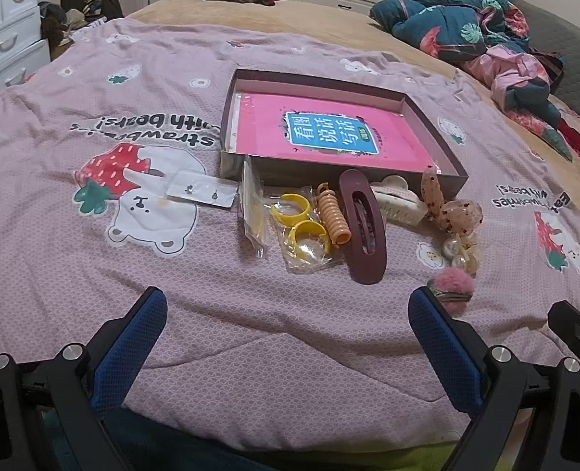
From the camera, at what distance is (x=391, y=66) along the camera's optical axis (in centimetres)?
63.1

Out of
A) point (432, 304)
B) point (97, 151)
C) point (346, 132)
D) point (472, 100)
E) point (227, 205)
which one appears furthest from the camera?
point (472, 100)

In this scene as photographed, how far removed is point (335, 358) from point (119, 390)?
16.3 cm

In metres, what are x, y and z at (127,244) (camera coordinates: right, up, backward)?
(-0.135, -0.010, -0.221)

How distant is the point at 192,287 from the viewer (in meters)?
0.21

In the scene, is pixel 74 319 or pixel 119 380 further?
pixel 74 319

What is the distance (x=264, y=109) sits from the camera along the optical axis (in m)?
0.40

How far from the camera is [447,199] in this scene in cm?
34.8

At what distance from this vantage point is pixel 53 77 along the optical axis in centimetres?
36.1

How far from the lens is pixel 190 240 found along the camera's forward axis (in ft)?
0.78

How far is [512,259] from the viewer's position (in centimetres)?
28.8

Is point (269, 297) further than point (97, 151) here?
No

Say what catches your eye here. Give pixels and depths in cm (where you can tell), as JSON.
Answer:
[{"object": "clear bag", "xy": [301, 231]}, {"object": "shallow box", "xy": [440, 149], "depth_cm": 37.7}, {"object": "orange coil tie", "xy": [333, 216]}, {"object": "earring card", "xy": [202, 191], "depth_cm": 26.9}, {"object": "bed quilt", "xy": [238, 337], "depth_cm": 19.8}]

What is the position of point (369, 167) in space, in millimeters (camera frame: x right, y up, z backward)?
(82, 69, -291)

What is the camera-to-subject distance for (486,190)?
1.213 ft

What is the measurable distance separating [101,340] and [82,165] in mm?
287

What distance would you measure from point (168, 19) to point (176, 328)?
1.00m

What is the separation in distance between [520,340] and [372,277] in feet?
0.59
